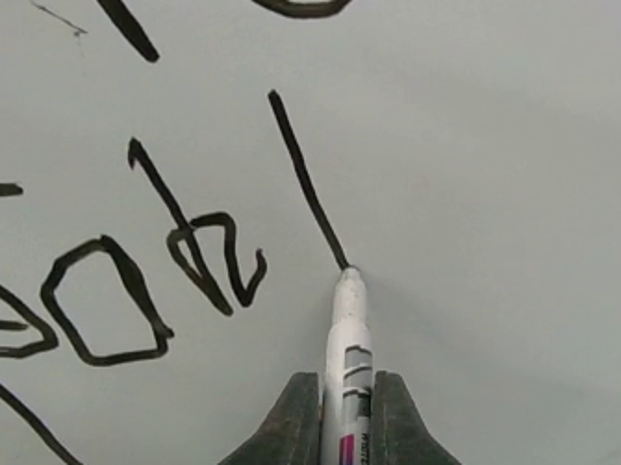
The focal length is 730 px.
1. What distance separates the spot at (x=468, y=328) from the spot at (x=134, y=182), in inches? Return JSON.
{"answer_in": 3.8}
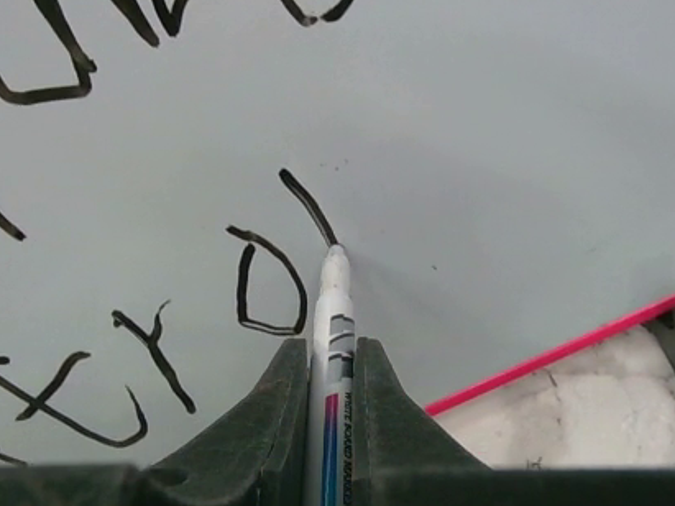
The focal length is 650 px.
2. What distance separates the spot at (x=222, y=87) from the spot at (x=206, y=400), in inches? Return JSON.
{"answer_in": 4.1}
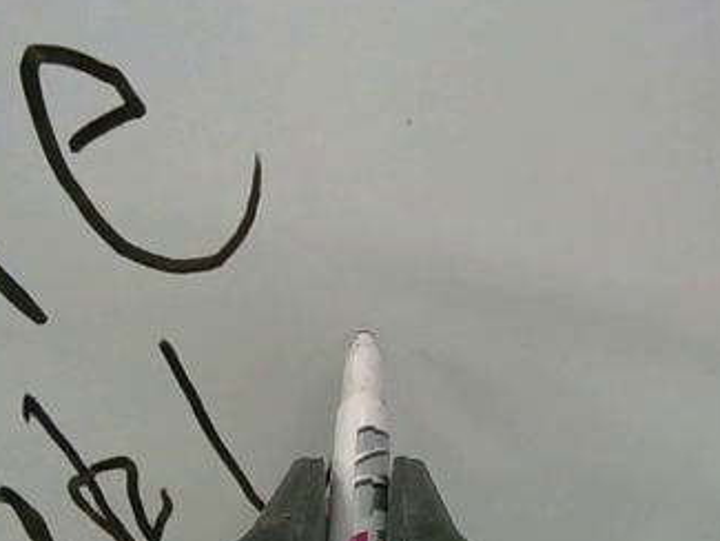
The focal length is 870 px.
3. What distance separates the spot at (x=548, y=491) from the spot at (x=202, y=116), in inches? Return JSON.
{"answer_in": 5.3}
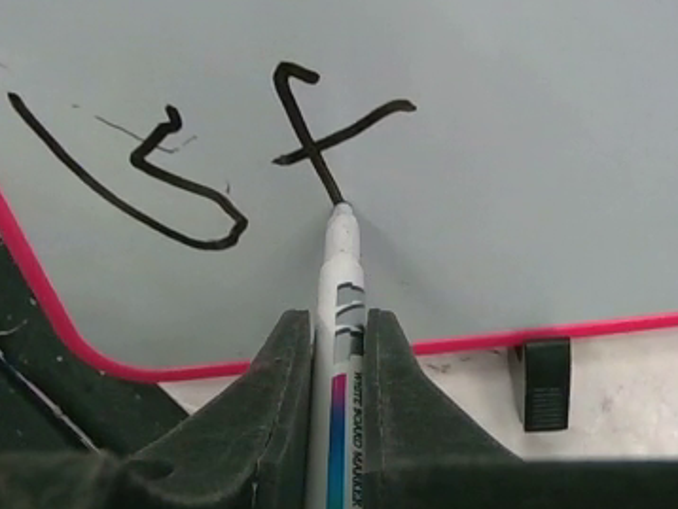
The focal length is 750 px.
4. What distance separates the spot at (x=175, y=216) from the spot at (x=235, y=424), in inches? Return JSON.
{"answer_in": 4.4}
